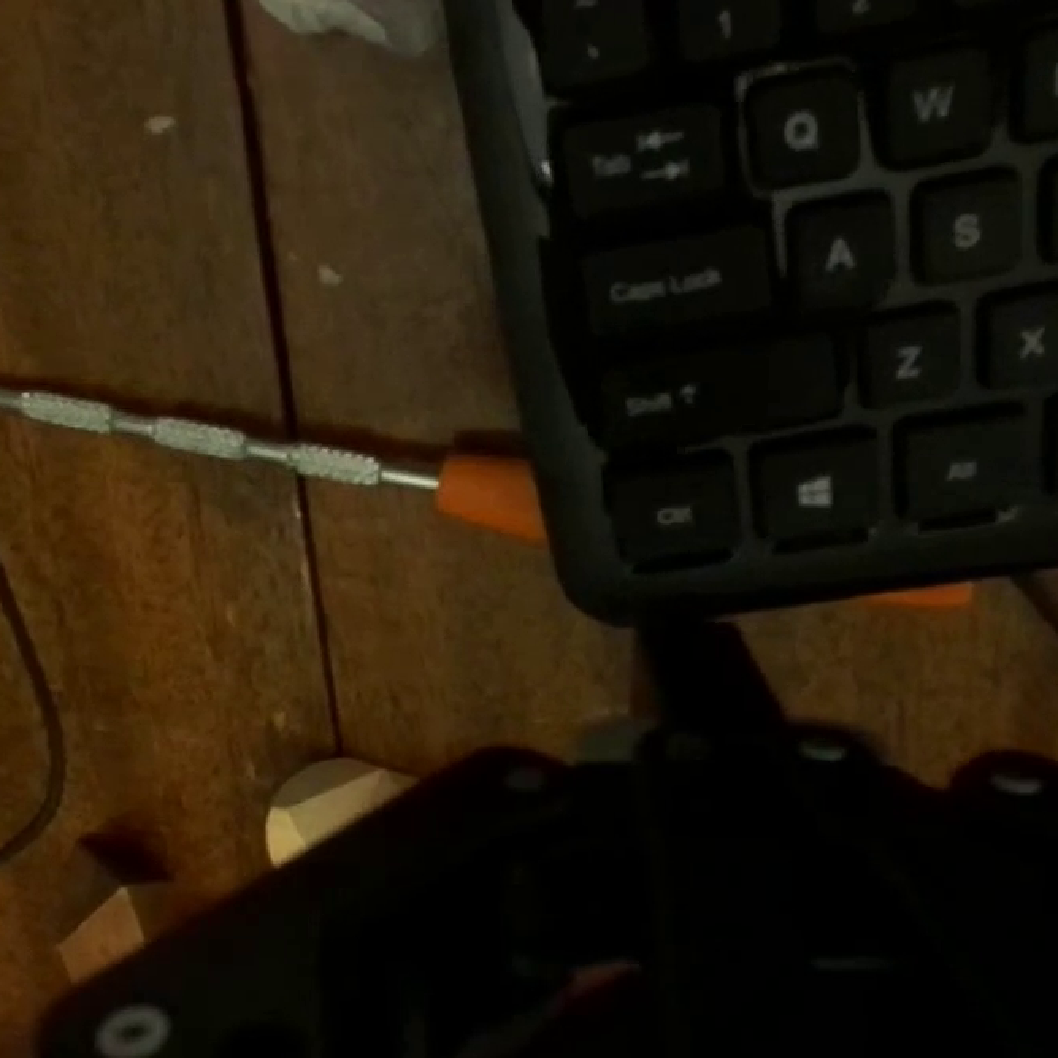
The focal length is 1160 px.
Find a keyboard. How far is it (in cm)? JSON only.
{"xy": [987, 275], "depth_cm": 18.2}
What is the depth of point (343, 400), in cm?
22.8
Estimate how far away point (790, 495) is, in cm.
19.8
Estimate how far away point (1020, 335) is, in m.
0.185
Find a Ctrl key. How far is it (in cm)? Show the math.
Pixel: (670, 502)
Edges: (614, 522), (737, 505)
Apparent span = √((737 − 614)² + (522 − 505)²) = 124 px
Physical span ≈ 2.1 cm
Depth = focal length × physical span ÷ apparent span = 1160 × 2.1 ÷ 124 = 19.6 cm
